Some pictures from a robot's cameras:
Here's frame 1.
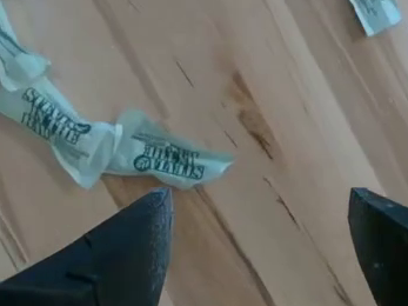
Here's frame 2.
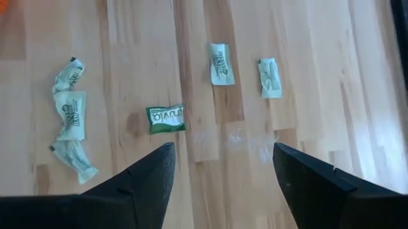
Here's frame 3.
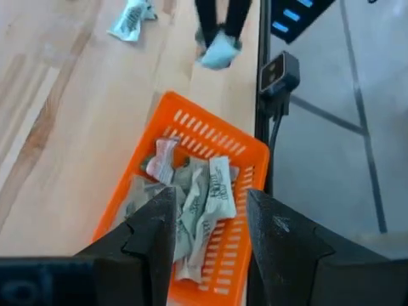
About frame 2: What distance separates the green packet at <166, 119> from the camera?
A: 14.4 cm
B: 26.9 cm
B
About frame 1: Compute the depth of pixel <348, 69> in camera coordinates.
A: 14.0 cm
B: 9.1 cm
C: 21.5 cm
C
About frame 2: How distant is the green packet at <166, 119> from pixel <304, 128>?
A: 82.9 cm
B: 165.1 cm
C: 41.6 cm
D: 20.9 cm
D
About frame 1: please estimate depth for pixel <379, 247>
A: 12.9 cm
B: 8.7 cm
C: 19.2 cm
B
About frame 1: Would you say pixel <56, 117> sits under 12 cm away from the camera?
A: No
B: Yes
A
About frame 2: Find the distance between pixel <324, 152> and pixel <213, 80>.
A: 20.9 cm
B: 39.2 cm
A
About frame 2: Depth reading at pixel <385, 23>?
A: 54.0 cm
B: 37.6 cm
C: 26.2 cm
B
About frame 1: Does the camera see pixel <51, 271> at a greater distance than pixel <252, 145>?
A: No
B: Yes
A
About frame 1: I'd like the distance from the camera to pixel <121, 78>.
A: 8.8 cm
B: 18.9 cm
B
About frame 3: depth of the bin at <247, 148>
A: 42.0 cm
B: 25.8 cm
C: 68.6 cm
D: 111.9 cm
B
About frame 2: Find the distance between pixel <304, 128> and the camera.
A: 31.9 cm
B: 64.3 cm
A
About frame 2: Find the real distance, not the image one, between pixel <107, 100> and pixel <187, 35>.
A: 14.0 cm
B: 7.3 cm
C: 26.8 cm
A
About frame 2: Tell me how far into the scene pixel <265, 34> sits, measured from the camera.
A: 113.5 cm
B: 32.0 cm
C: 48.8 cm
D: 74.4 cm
B
